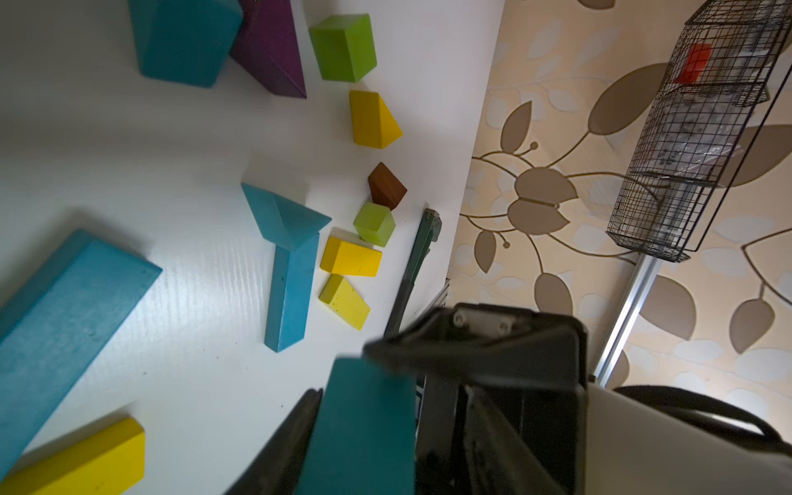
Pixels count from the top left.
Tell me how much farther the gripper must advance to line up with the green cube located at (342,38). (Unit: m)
around 0.148 metres

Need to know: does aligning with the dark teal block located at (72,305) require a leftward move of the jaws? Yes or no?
yes

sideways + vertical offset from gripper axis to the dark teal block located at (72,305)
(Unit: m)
0.122 metres left; 0.022 metres up

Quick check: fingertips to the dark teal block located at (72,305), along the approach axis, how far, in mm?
around 22 millimetres

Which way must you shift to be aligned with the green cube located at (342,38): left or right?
left

